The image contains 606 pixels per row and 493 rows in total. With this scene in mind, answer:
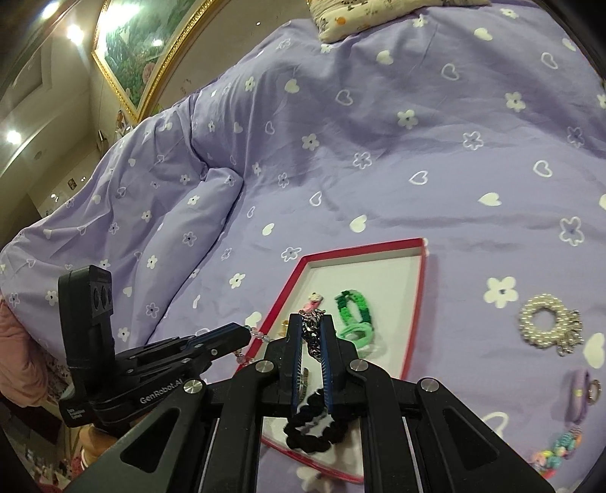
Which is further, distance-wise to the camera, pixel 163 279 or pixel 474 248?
pixel 163 279

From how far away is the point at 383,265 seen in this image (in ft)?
1.078

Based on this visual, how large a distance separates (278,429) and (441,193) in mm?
410

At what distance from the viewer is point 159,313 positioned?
57.4 cm

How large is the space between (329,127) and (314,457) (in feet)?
1.938

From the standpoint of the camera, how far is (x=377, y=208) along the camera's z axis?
1.349 ft

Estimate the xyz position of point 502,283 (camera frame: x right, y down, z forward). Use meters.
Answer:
(0.220, 0.026, 0.196)

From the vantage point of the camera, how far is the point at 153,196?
0.725 metres

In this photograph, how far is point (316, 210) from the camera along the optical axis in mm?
516

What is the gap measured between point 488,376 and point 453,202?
25.8cm

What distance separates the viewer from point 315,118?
18.88 inches

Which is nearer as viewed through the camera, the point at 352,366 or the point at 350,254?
the point at 352,366

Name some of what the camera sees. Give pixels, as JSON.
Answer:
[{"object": "gilt-framed painting", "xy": [132, 49]}]

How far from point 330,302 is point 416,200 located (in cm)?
22.3

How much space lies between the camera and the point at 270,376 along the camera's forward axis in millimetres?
73

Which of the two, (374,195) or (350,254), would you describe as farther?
(374,195)

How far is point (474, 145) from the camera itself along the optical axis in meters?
0.315

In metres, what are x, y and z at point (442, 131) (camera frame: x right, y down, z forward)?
(0.266, -0.255, 0.355)
